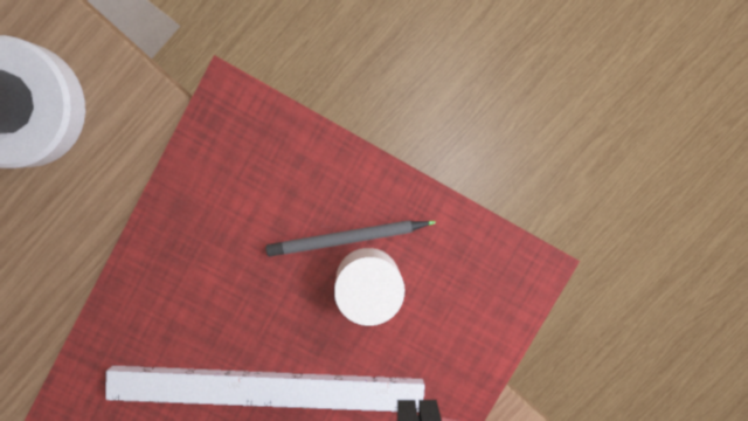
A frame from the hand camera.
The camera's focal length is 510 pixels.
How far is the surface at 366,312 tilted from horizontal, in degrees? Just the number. 0
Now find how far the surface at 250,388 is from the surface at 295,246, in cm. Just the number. 12
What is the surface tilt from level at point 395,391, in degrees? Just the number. 0
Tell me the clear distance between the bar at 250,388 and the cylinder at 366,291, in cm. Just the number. 5
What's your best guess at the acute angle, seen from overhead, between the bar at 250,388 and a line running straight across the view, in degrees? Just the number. 4
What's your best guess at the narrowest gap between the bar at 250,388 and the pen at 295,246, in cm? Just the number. 9
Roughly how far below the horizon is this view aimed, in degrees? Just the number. 83
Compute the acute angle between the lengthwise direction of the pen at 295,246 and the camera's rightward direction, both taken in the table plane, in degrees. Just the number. 9
